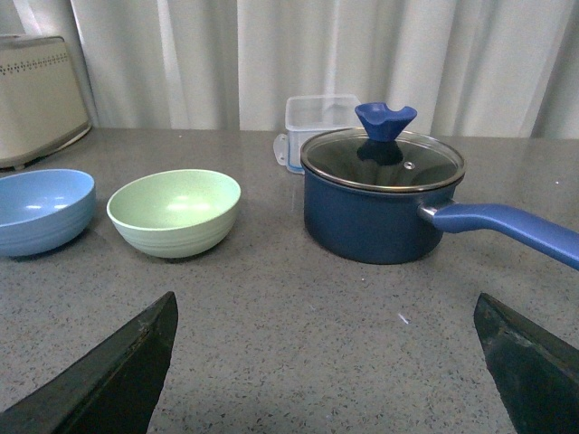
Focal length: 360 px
is the green bowl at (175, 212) more right than the gripper fingers
No.

is the long blue handle at (557, 241) more right than the gripper fingers
Yes.

How far should I advance the hand so its fingertips are level with the long blue handle at (557, 241)? A rough figure will do.
123 millimetres.

With 200 millimetres more along my pointing direction, would I still be short of the green bowl?
Yes.

